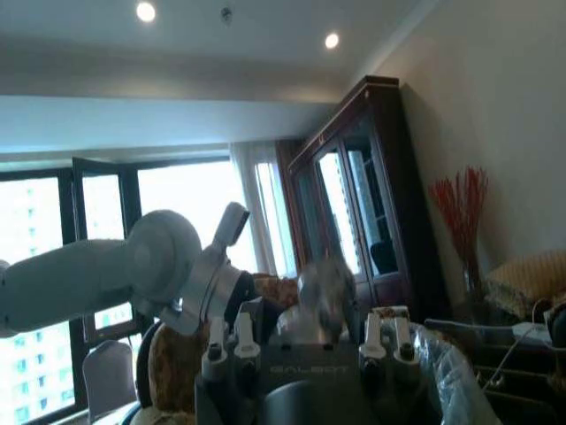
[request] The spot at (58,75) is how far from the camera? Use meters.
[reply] approx. 2.120 m
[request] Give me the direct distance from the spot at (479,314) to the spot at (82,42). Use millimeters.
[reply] approx. 3077 mm
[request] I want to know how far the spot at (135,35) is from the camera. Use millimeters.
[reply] approx. 2136 mm
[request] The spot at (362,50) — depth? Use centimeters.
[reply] approx. 290.8 cm
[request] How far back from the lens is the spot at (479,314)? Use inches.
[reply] approx. 71.7 in
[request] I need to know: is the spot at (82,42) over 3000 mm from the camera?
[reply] nope
